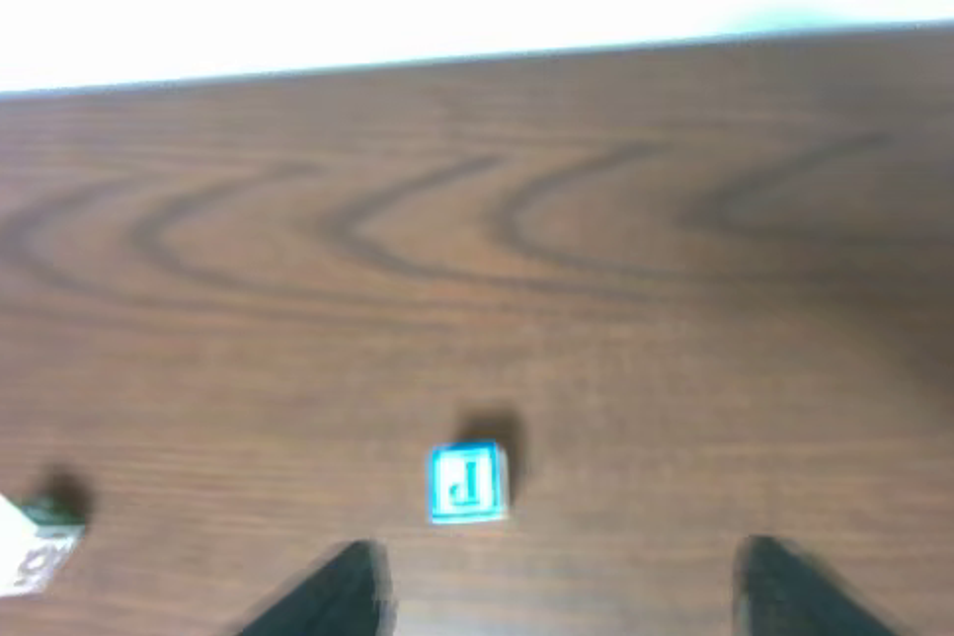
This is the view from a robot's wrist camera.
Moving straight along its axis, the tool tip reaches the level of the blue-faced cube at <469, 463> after 163 millimeters.
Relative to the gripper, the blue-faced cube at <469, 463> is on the left.
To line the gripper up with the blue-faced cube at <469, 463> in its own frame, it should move 38 millimeters left and 89 millimeters down.
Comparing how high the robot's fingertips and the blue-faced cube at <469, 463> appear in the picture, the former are lower.
